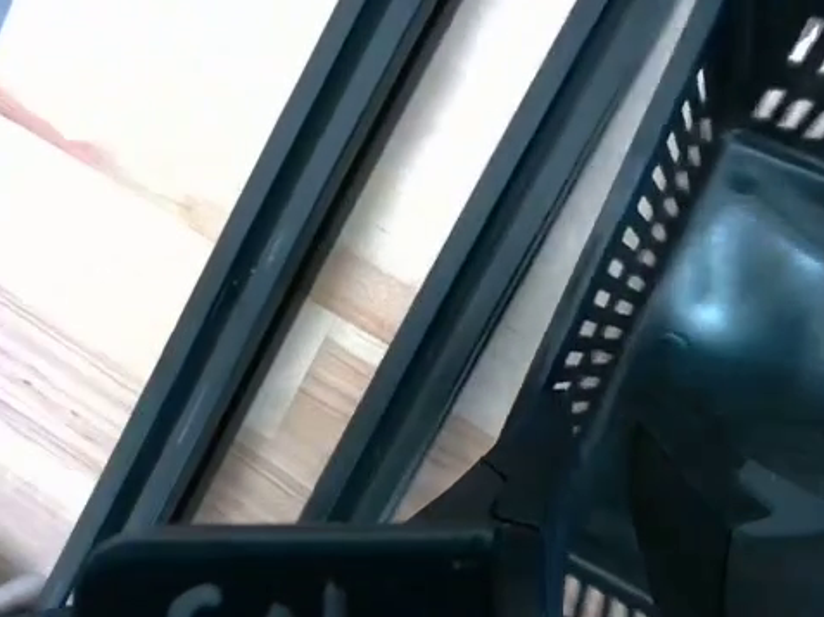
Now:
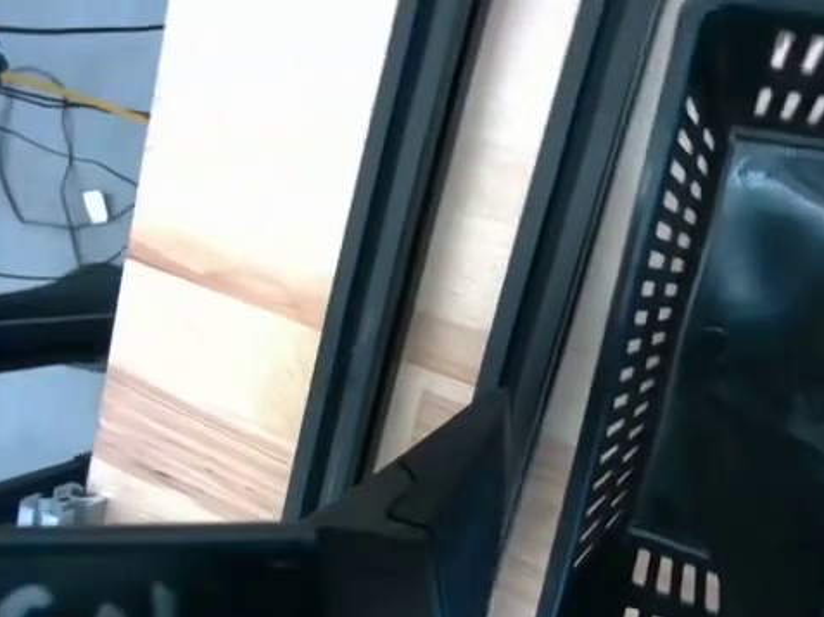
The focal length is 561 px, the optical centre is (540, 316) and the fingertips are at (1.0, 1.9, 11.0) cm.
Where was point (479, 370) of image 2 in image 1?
[397, 329]
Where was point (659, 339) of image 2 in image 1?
[612, 334]
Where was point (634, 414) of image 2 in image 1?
[571, 411]
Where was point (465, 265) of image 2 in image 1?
[406, 204]
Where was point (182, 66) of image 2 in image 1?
out of view
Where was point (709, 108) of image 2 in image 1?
[717, 91]
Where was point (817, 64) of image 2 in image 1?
out of view
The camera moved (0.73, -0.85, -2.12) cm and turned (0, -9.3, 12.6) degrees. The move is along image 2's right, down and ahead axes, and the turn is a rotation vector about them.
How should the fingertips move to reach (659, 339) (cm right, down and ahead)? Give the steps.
Match in image 1: (612, 334)
Lens distortion: small
With the camera's turn undone = (612, 334) rotated by (0, 9.3, -12.6) degrees = (709, 308)
Shift in x = 709 − 659 = 50 px
Pixels from centre = 709 − 540 = 169 px
Depth = (focal length × move right − pixels from centre × move ahead) ÷ shift = (561 × 0.73 − 169 × (-2.12)) ÷ 50 = (409.53 − (-358.28)) ÷ 50 = 767.81 ÷ 50 = 15.4 cm
Right of the camera = (x − centre x) × depth ÷ focal length = (659 − 540) × 15.4 ÷ 561 = 3.3 cm
Down from the camera = (y − centre y) × depth ÷ focal length = (339 − 316) × 15.4 ÷ 561 = 0.6 cm
From the fingertips = (right, down, depth) − fingertips = (3.3, 0.6, 15.4) − (1.0, 1.9, 11.0) = (2.3, -1.3, 4.4) cm
Would closing now pinch that exact spot? no
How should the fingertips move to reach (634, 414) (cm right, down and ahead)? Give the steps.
Match in image 1: (571, 411)
Lens distortion: small
With the camera's turn undone = (571, 411) rotated by (0, 9.3, -12.6) degrees = (684, 394)
Shift in x = 684 − 634 = 50 px
Pixels from centre = 684 − 540 = 144 px
Depth = (focal length × move right − pixels from centre × move ahead) ÷ shift = (561 × 0.73 − 144 × (-2.12)) ÷ 50 = (409.53 − (-305.28)) ÷ 50 = 714.81 ÷ 50 = 14.3 cm
Right of the camera = (x − centre x) × depth ÷ focal length = (634 − 540) × 14.3 ÷ 561 = 2.4 cm
Down from the camera = (y − centre y) × depth ÷ focal length = (414 − 316) × 14.3 ÷ 561 = 2.5 cm
From the fingertips = (right, down, depth) − fingertips = (2.4, 2.5, 14.3) − (1.0, 1.9, 11.0) = (1.4, 0.6, 3.3) cm
Would closing now pinch that exact spot? no
